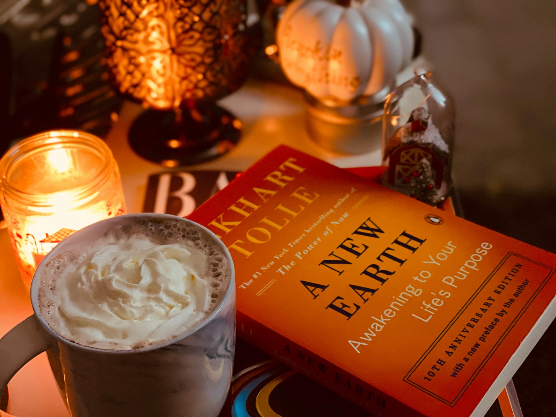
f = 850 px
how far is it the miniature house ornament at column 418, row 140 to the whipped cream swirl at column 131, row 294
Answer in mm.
Approximately 213 mm.
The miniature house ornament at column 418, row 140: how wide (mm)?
42 mm wide.
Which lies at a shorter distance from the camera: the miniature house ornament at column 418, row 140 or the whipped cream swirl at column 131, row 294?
The whipped cream swirl is nearer the lens.
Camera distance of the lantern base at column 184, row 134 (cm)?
It's 60.2 cm away.
